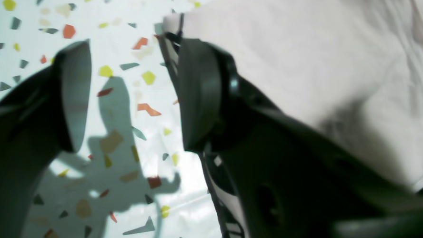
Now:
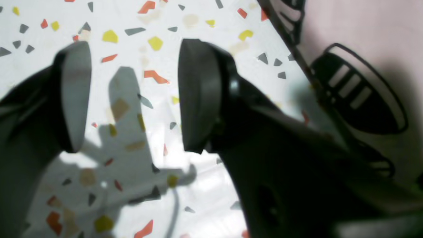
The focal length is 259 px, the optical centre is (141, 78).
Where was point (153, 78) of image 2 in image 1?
[146, 111]
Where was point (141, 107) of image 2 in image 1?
[135, 138]
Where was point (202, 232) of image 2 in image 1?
out of view
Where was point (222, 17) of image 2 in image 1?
hidden
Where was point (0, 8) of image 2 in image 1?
[2, 44]
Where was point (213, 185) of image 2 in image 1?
[204, 215]
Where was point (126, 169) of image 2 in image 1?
[121, 200]
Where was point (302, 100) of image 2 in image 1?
hidden
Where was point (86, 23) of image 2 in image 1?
hidden
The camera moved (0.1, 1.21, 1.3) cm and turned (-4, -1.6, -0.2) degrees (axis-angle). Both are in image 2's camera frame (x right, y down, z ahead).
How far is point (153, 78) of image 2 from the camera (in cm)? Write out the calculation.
In image 1: (146, 111)
Lens distortion: small
Without the rotation = (146, 111) rotated by (4, 1.6, 0.2) degrees = (153, 93)
Disparity in y = 93 - 78 = 15 px
Pixels from centre = 93 - 78 = 15 px
Depth = (focal length * move down - pixels from centre * move ahead) / disparity = (259 * 1.21 - 15 * 1.3) / 15 = (313.39 - 19.5) / 15 = 293.89 / 15 = 19.6 cm
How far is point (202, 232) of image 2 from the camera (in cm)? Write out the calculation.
In image 1: out of view, so can't triangulate
Estimated depth ≈ 17.8 cm
